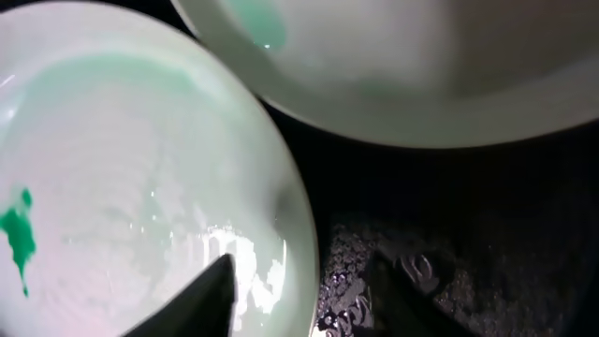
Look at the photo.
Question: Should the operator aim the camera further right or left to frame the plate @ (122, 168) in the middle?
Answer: Left

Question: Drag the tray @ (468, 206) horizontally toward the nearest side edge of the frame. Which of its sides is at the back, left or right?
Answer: Left

